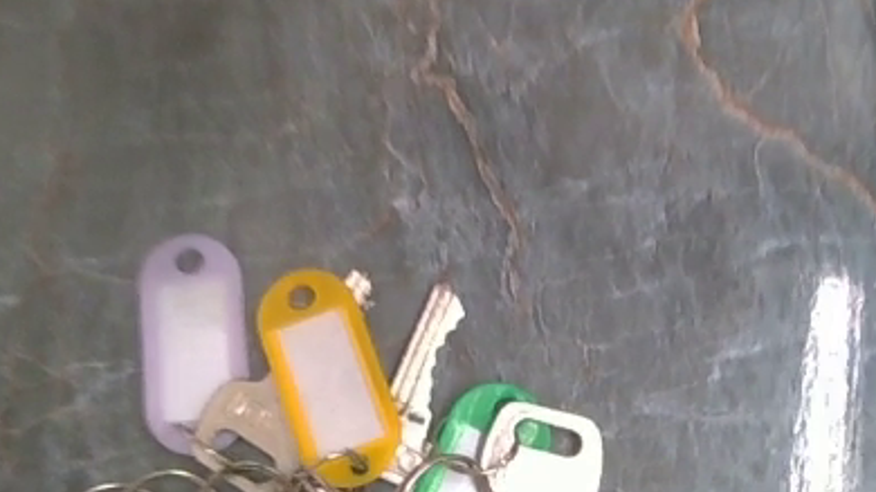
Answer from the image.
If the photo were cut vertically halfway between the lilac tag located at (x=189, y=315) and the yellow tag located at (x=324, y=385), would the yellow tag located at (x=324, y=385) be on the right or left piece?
Right
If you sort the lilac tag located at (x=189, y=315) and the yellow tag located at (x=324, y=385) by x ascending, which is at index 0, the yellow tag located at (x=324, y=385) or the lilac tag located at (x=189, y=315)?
The lilac tag
